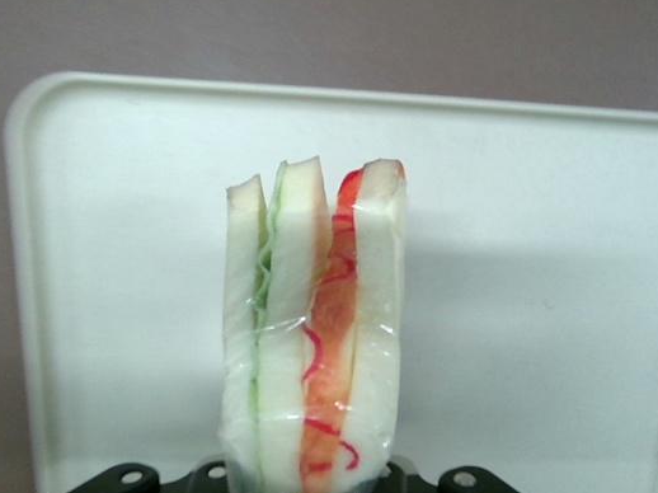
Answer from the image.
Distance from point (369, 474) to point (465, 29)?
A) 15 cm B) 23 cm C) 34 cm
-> B
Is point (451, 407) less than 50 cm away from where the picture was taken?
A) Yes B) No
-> A
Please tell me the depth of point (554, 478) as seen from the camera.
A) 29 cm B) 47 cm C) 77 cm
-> A
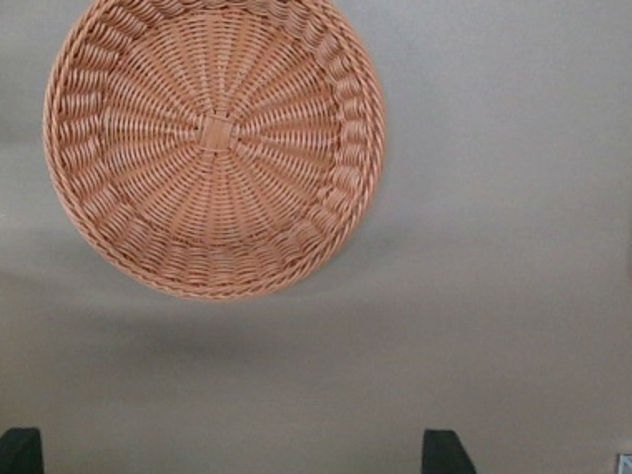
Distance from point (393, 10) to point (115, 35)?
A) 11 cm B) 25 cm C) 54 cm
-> B
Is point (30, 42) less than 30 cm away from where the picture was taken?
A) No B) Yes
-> A
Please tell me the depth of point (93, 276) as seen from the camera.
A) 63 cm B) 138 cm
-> A
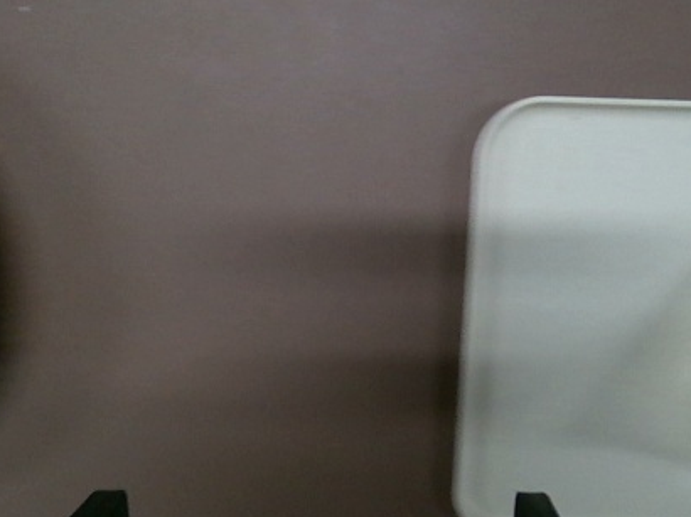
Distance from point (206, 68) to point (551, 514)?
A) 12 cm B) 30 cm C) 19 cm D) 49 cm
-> B
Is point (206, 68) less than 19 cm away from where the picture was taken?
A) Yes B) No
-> B
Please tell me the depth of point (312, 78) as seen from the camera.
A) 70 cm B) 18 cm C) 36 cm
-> C
